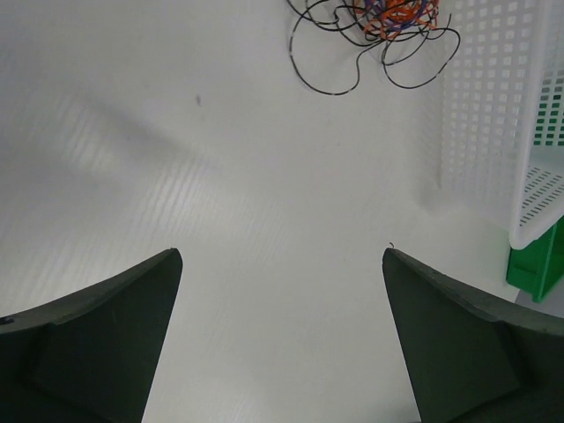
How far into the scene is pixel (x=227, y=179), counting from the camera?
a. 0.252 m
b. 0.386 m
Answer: a.
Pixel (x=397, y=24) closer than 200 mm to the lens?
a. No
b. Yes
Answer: a.
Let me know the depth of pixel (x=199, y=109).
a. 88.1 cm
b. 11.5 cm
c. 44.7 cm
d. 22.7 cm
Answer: d.
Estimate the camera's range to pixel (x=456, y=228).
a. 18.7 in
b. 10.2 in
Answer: a.
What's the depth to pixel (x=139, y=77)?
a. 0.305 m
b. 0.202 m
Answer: b.
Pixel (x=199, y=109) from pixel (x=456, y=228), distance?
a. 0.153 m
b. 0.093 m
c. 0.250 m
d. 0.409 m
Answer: d.
